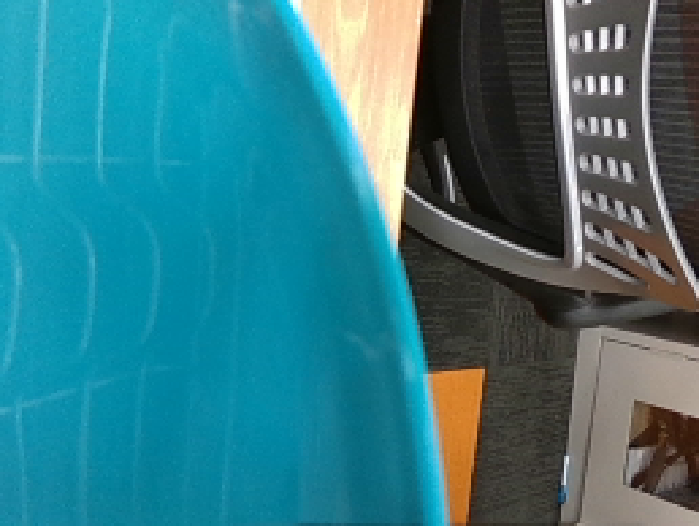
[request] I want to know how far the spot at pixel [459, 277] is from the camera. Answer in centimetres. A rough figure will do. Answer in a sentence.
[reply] The depth of the spot at pixel [459, 277] is 163 centimetres.
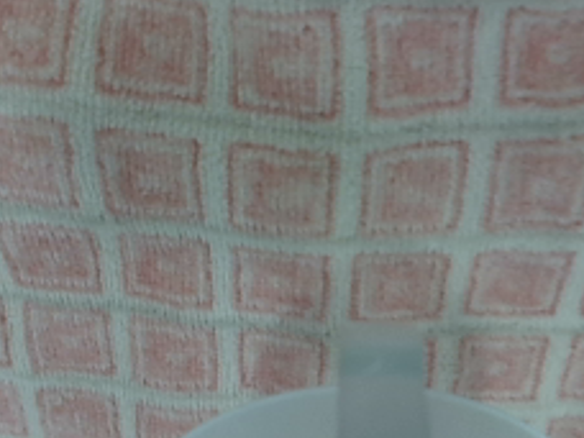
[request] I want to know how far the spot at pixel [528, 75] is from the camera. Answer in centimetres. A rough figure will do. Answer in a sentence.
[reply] The depth of the spot at pixel [528, 75] is 13 centimetres.
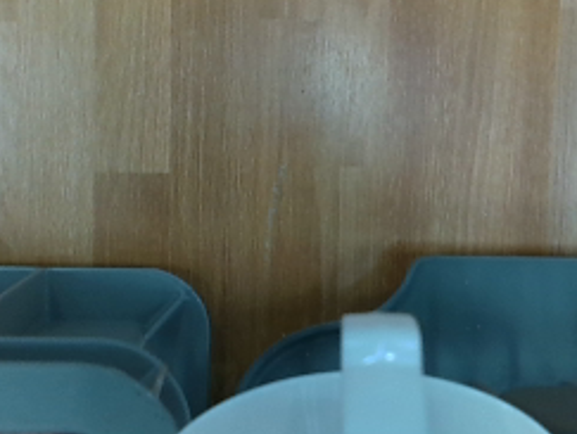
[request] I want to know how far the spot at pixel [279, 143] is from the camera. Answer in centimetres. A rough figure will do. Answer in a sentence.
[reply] The depth of the spot at pixel [279, 143] is 27 centimetres.
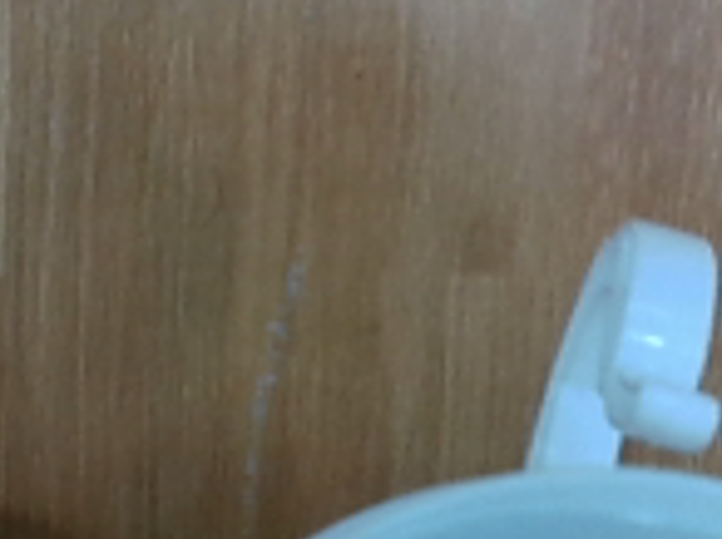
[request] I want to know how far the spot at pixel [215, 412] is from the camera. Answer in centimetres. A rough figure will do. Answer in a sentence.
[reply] The depth of the spot at pixel [215, 412] is 22 centimetres.
